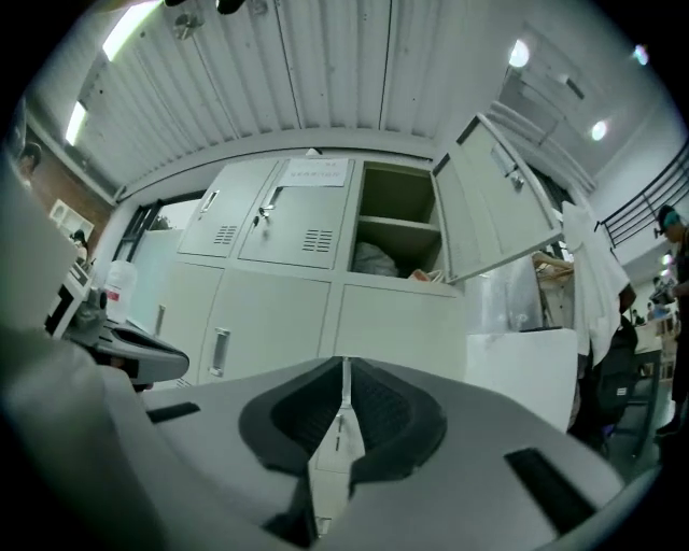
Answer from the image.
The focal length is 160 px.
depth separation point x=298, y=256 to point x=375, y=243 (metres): 0.187
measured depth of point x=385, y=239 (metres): 0.540
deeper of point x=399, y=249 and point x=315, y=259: point x=399, y=249
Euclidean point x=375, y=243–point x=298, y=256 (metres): 0.294
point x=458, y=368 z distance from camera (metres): 0.286
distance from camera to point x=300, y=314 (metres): 0.333
